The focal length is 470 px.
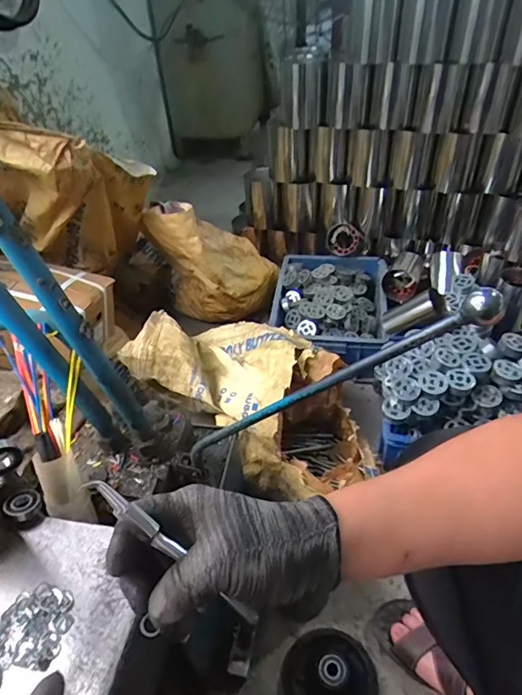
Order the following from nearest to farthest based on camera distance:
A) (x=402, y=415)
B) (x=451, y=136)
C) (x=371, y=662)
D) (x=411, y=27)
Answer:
(x=371, y=662), (x=402, y=415), (x=411, y=27), (x=451, y=136)

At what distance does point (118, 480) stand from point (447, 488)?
1.405 feet

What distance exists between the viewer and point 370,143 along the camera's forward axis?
1.369 m

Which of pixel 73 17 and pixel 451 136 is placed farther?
pixel 73 17

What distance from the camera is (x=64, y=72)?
161.5cm

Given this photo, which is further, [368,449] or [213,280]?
[213,280]

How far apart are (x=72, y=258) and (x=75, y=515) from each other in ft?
2.500

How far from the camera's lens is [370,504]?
13.05 inches

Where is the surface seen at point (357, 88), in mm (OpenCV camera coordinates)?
(269, -724, 1302)

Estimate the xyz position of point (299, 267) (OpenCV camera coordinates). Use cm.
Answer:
(11.4, -23.6, 137.6)

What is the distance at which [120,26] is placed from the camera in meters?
1.959

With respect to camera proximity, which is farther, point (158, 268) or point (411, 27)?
point (158, 268)

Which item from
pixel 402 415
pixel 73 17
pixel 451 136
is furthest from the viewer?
pixel 73 17

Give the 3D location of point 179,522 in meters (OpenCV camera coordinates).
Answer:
(-0.055, 0.118, 0.316)

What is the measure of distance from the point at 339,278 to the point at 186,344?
1.966ft

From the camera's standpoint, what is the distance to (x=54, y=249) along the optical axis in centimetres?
109.6

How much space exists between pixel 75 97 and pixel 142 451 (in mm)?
1579

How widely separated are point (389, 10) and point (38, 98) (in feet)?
3.511

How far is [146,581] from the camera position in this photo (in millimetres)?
306

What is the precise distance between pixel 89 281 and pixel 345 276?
0.720 metres

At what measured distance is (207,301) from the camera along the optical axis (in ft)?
4.472

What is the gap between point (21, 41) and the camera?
1368 mm

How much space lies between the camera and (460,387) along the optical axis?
89.8cm
